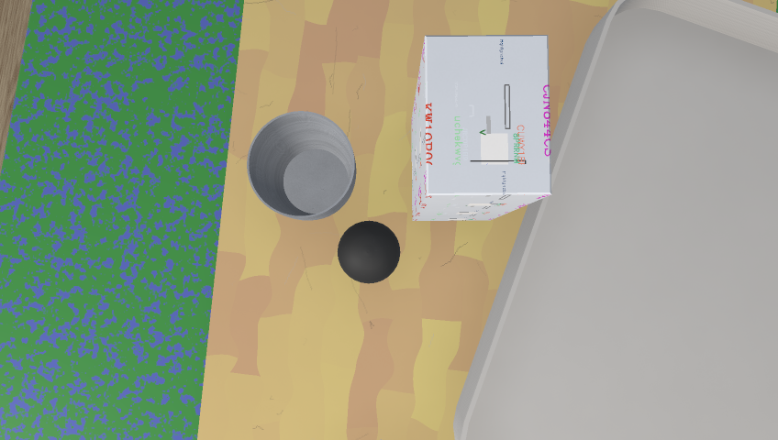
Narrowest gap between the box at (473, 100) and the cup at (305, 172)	1.3 inches
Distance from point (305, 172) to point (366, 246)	2.9 inches
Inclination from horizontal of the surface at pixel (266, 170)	85°
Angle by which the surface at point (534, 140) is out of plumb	90°
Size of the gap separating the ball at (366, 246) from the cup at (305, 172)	0.5 inches
